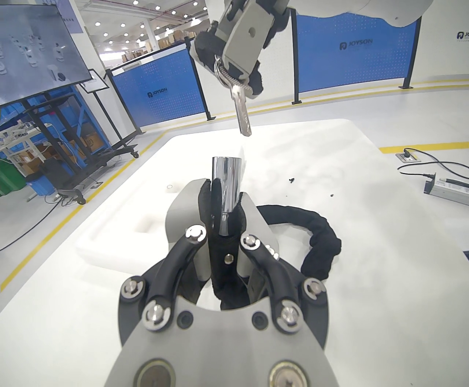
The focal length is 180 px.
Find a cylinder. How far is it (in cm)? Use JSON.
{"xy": [225, 168], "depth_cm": 10.9}
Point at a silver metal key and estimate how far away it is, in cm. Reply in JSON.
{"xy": [238, 90], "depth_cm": 11.5}
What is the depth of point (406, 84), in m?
2.09
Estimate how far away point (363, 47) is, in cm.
205.0
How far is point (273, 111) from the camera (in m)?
2.59
